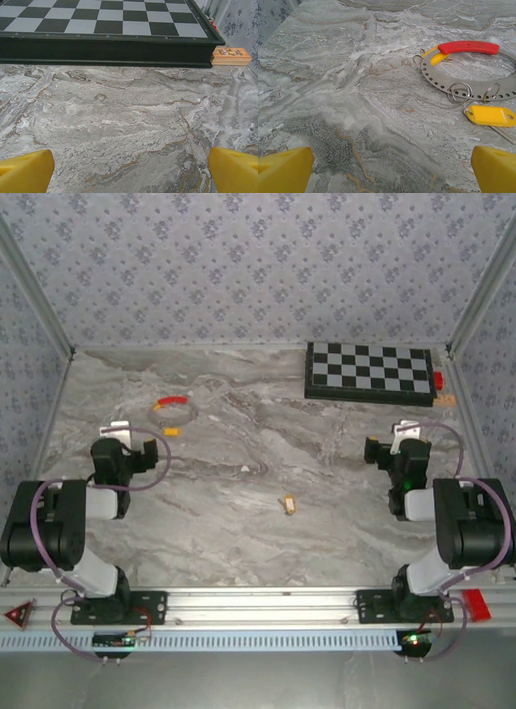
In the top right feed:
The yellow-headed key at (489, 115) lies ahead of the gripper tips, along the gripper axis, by 6.5 centimetres.
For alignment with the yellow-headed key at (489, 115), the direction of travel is right.
